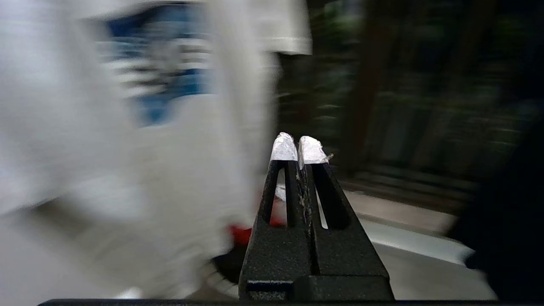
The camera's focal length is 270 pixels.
The surface at [389, 242] appears at a camera distance of 44.0 inches.
